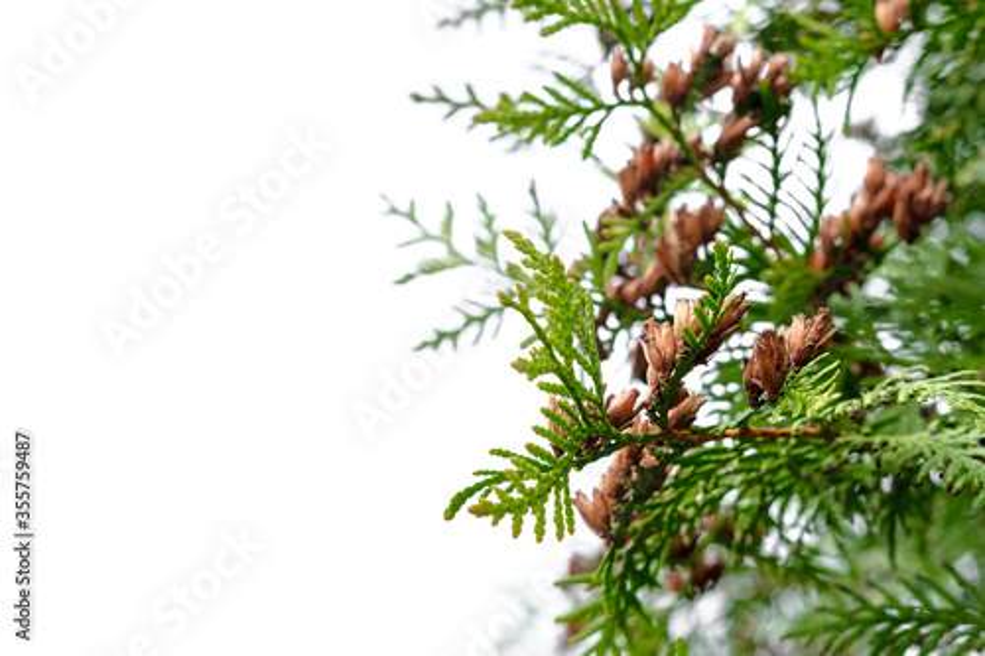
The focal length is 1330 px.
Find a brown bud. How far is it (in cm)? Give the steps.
Position in the image: (767, 369)
Opposite edges: (757, 406), (773, 331)
Size in pixels = sqrt((773 - 757)**2 + (406 - 331)**2) = 77 px
Actual size ~ 1.1 cm
Distance = focal length * actual size / size in pixels = 1330 * 1.1 / 77 = 19.0 cm
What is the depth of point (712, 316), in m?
0.186
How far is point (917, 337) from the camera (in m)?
0.264
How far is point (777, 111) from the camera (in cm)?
26.4
